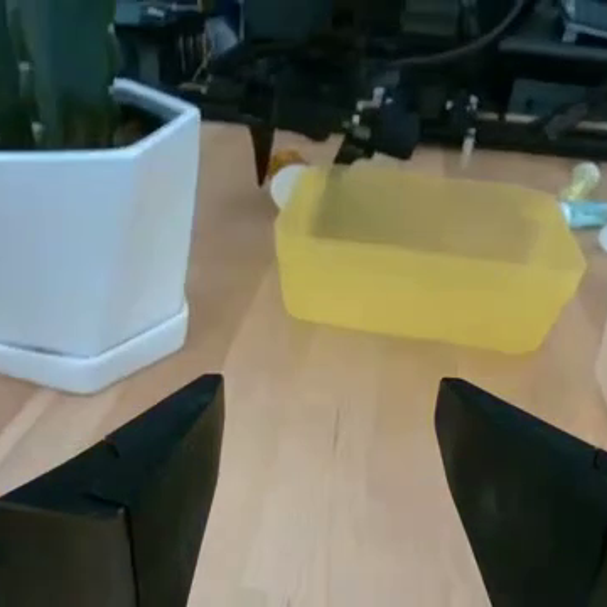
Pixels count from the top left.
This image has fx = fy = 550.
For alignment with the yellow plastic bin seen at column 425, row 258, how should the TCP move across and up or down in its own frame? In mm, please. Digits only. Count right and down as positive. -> 73, 26
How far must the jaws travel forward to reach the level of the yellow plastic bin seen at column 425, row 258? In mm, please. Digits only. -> 216
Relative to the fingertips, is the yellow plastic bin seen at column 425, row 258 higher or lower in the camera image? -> higher
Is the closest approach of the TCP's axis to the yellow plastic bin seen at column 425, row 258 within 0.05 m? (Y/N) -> N
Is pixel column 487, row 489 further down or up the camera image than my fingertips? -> down
